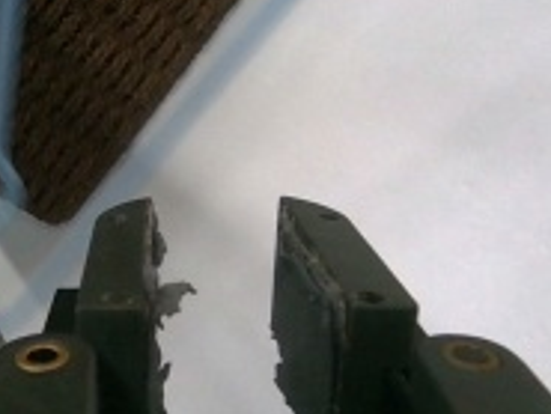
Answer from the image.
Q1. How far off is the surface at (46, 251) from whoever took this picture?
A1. 14.2in

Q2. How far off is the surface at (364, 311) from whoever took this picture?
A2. 3.0in

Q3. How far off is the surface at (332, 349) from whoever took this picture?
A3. 3.1in

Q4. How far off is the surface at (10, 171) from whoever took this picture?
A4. 12.5in

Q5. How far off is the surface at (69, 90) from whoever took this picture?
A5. 12.6in

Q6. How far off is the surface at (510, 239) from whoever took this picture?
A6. 9.5in

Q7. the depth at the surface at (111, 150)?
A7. 13.8in

